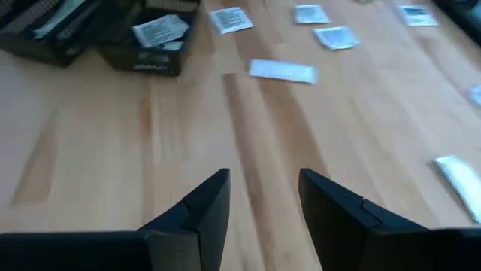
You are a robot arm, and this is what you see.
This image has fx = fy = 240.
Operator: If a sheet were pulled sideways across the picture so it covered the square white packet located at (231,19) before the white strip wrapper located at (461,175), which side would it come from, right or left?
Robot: left
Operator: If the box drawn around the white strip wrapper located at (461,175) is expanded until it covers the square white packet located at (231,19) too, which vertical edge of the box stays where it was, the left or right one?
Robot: right
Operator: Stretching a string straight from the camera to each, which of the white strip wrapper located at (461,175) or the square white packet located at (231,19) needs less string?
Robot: the white strip wrapper
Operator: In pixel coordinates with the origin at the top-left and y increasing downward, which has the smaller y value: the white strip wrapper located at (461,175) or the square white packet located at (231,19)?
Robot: the square white packet
